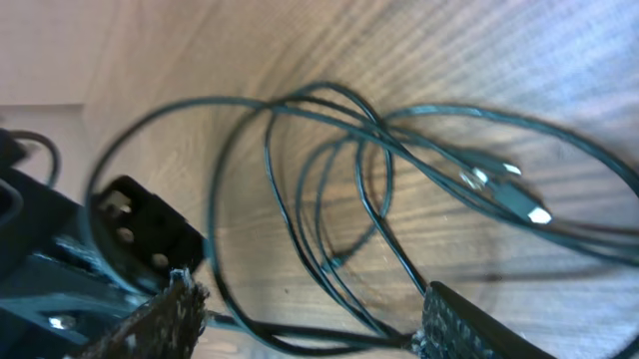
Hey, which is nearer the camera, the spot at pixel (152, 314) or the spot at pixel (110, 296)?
spot at pixel (152, 314)
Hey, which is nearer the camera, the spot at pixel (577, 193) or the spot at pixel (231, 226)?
spot at pixel (577, 193)
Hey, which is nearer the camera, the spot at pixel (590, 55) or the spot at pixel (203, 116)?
spot at pixel (590, 55)
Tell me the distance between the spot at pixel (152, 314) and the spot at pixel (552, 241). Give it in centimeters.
18.0
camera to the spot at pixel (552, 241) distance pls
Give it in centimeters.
16.1
